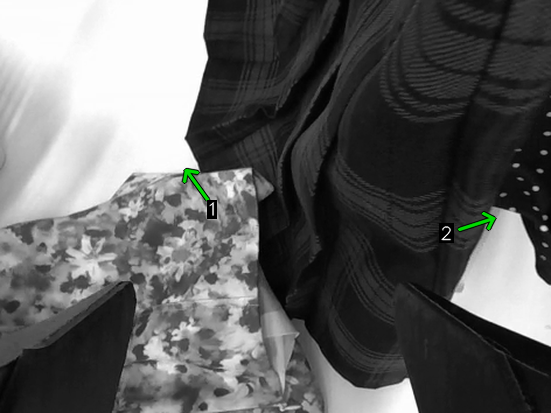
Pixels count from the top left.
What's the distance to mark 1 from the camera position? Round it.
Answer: Maybe 41 centimeters.
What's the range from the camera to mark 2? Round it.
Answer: 40 centimeters, roughly.
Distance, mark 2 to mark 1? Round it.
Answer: It's about 27 centimeters.
